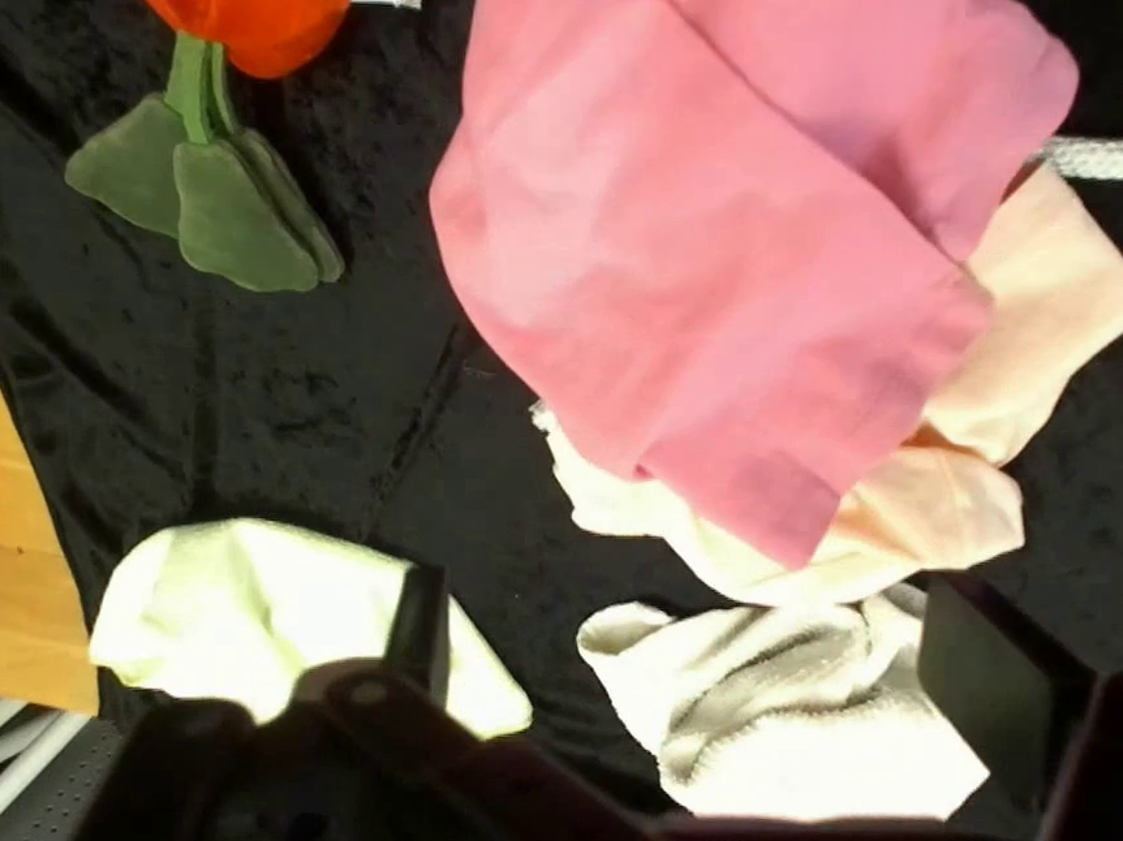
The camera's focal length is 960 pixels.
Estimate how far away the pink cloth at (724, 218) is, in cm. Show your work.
Actual size ≈ 17.7 cm
Edges: (463, 120), (986, 316)
Apparent size = √((986 − 463)² + (316 − 120)²) = 559 px
Distance = focal length × actual size / apparent size = 960 × 17.7 / 559 = 30.4 cm
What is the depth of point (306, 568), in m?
0.515
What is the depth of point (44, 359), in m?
0.511
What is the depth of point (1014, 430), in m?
0.363
